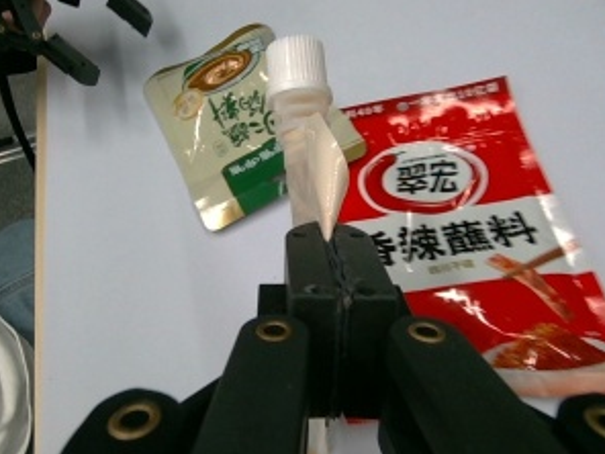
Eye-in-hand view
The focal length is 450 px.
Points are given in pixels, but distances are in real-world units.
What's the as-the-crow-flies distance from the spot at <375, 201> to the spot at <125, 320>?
186mm.

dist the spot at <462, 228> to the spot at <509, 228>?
28mm.

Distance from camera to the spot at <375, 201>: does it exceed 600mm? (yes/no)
No.

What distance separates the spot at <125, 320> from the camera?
287mm.

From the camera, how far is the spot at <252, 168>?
326mm.

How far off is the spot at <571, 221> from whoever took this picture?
296mm.

